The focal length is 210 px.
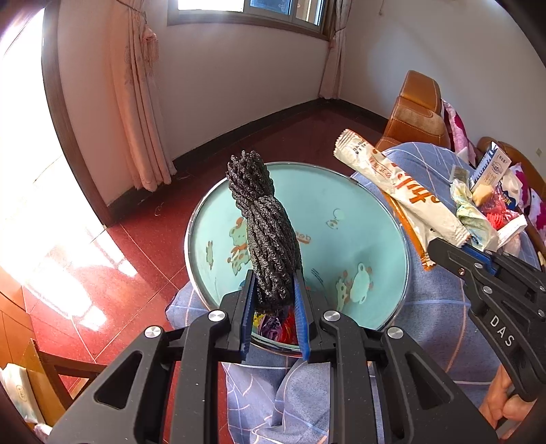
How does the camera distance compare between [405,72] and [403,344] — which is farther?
[405,72]

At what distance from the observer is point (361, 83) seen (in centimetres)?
194.0

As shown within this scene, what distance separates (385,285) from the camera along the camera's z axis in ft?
0.66

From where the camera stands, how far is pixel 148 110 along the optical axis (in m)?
0.63

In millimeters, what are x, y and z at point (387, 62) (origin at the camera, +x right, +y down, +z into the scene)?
(1296, -1837, 1587)

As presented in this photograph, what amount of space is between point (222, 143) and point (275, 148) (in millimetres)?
383

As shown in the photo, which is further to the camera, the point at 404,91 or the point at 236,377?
the point at 404,91

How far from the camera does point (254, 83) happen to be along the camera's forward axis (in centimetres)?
122.3

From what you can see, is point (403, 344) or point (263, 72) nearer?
point (403, 344)

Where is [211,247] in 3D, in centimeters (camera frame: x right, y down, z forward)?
(-6.9, 2.6, 23.0)

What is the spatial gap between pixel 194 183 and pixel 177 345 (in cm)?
113.3

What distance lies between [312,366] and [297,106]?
2.15 meters

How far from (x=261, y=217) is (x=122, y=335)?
81.4cm

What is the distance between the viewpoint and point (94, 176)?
65.9cm

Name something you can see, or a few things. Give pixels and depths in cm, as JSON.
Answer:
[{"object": "teal basin", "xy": [372, 219], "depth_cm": 24.3}]

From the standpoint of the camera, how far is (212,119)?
113.3 centimetres

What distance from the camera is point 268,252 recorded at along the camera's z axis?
0.12 metres

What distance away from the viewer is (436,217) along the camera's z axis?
0.402ft
